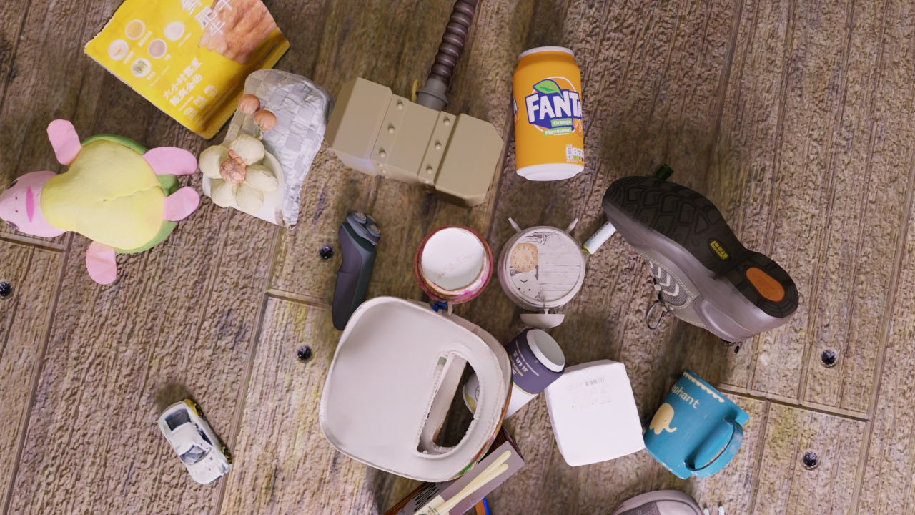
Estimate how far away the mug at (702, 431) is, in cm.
73.9
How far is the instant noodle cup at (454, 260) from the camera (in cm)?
74.8
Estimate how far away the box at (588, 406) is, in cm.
77.6
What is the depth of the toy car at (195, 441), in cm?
77.6
